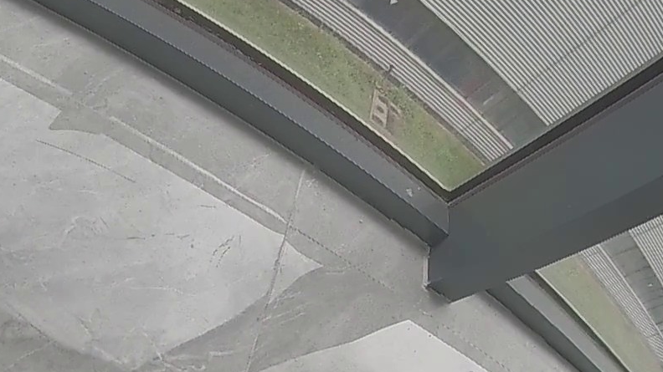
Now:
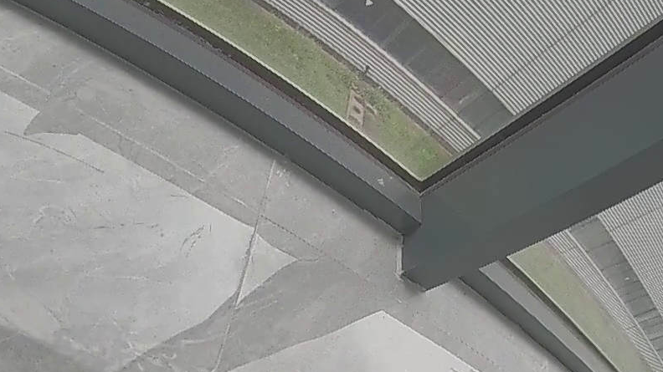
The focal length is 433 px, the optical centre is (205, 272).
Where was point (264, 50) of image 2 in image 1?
[295, 59]
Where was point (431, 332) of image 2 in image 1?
[456, 342]
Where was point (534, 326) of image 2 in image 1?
[558, 338]
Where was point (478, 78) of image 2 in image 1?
[504, 79]
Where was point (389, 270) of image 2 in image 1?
[415, 281]
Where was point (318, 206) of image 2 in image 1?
[346, 216]
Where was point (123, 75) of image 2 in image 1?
[153, 83]
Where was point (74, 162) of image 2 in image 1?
[105, 172]
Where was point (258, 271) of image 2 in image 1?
[286, 281]
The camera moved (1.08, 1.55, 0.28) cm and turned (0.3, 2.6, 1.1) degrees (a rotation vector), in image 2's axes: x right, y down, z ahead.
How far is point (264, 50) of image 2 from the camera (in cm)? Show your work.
Match in image 1: (295, 59)
Lens distortion: too large to triangulate
Depth ≈ 57.6 cm
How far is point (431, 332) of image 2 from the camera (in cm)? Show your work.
Match in image 1: (456, 342)
Lens distortion: too large to triangulate
Depth ≈ 64.5 cm
